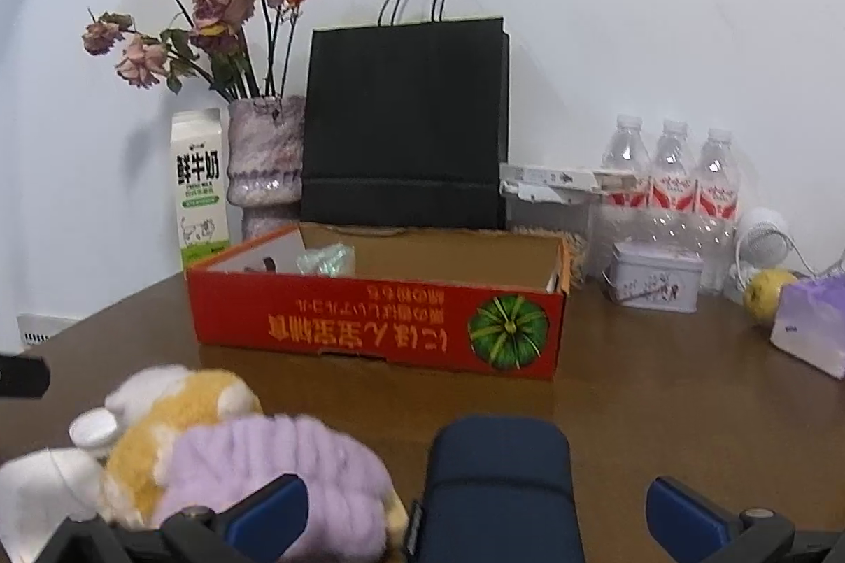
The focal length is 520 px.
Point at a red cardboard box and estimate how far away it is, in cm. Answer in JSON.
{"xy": [377, 332], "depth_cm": 40.0}
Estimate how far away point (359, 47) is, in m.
0.546
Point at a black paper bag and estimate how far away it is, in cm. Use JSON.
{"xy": [405, 122], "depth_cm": 57.1}
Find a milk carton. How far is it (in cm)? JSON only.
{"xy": [200, 178], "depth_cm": 59.1}
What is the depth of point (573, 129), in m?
0.646
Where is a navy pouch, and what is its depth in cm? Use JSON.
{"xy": [496, 514], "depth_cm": 21.0}
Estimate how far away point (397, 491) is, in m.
0.268
